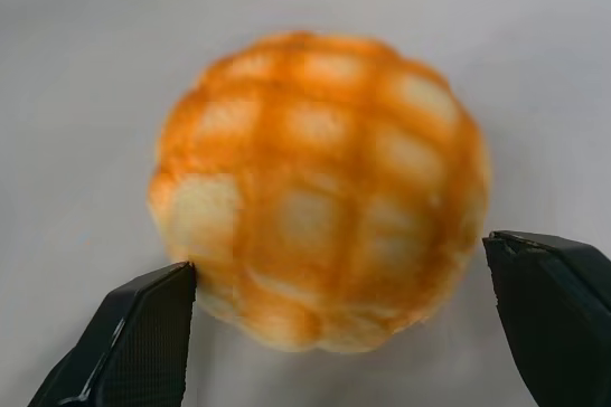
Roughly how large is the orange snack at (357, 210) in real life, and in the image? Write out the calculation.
Real size ≈ 7.6 cm
Endpoints: (169, 116), (464, 264)
Size in the image = √((464 − 169)² + (264 − 116)²) = 330 px
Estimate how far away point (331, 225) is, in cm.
8.7
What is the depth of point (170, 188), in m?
0.10
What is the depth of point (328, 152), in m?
0.09
